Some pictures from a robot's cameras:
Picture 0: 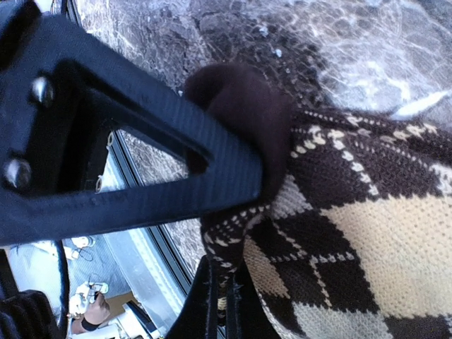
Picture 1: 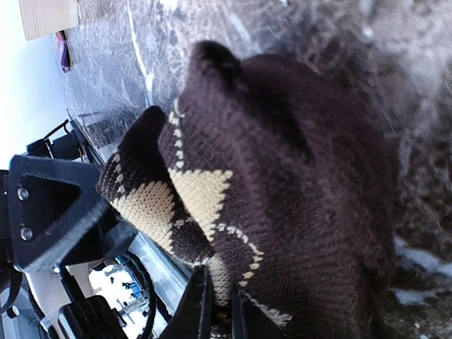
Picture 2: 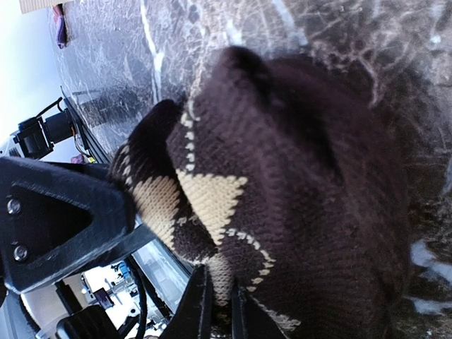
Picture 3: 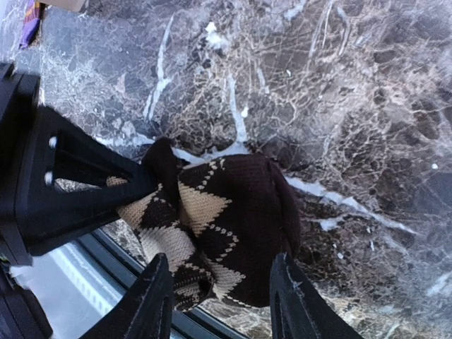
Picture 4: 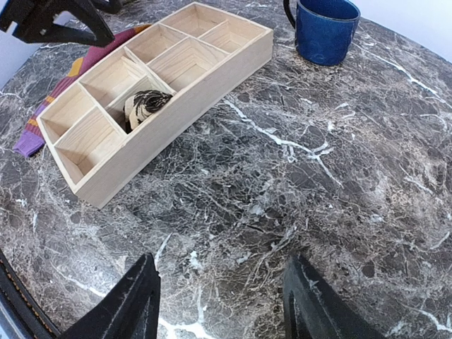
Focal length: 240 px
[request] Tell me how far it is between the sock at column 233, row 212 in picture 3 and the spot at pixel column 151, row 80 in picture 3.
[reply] 9.9 cm
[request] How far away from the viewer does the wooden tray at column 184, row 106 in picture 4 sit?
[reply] 25.7 cm
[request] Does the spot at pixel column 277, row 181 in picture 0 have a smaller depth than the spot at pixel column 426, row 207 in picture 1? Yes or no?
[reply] no
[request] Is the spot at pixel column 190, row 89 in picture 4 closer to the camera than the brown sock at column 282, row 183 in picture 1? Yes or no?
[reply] no
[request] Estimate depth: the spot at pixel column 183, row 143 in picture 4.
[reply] 28.0 cm
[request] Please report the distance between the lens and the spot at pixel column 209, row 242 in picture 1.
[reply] 7.6 cm
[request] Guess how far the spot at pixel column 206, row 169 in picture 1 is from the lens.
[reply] 6.2 cm
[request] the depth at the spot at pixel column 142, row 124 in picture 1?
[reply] 8.4 cm
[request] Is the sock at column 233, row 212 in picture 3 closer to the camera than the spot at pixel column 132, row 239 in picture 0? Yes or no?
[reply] yes
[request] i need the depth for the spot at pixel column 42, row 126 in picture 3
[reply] 9.5 cm
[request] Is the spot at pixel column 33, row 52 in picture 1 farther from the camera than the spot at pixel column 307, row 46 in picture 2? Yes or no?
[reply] yes
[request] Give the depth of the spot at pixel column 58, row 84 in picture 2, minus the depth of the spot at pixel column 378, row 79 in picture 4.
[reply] 28.1 cm
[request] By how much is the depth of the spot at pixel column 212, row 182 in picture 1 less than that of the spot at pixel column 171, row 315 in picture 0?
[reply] 22.3 cm
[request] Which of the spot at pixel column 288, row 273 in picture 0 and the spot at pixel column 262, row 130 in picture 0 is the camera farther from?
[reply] the spot at pixel column 288, row 273 in picture 0
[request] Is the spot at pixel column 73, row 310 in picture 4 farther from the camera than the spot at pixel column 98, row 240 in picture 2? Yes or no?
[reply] yes
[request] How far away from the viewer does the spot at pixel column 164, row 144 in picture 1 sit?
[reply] 6.7 cm
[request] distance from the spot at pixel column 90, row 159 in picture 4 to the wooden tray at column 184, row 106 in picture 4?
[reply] 14.3 cm
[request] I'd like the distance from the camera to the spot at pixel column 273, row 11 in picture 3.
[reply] 10.4 cm
